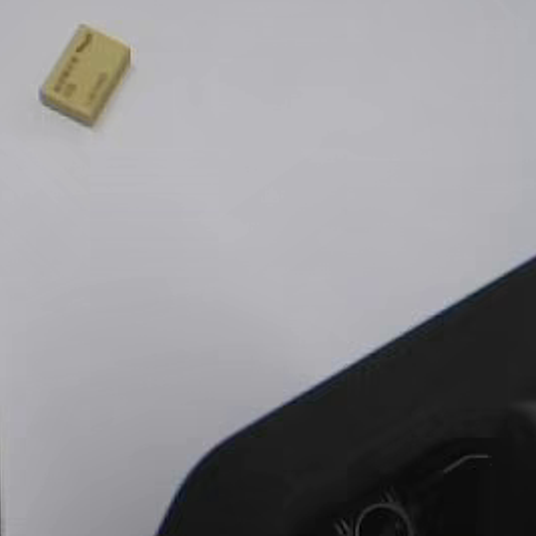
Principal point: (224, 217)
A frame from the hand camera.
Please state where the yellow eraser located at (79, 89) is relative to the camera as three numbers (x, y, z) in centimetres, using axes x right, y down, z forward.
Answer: -4.8, -4.1, 32.7
